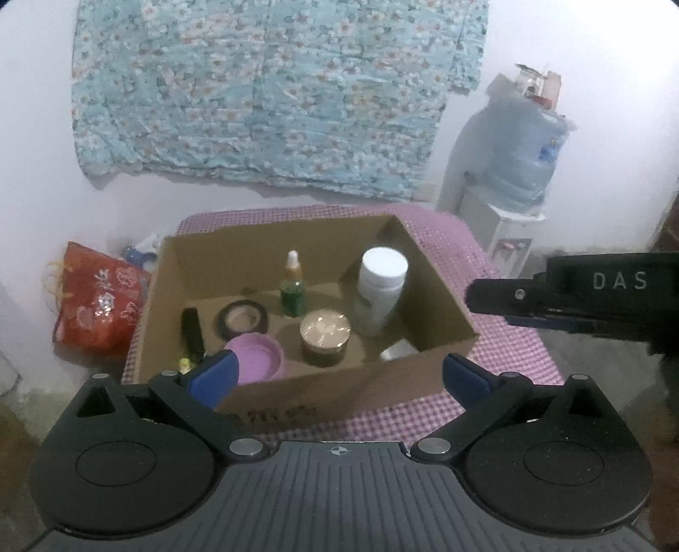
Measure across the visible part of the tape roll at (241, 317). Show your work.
True size ~ 6.7 cm
Opposite edges: (216, 324), (267, 314)
Size in pixels = sqrt((267 - 216)**2 + (324 - 314)**2) = 52 px
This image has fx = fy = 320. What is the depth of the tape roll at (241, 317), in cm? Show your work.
Depth = focal length * true size / size in pixels = 320 * 6.7 / 52 = 41.2 cm
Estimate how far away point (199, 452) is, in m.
0.06
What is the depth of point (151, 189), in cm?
95.4
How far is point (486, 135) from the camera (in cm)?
102.7
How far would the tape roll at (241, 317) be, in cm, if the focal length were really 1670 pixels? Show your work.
Depth = focal length * true size / size in pixels = 1670 * 6.7 / 52 = 215.2 cm
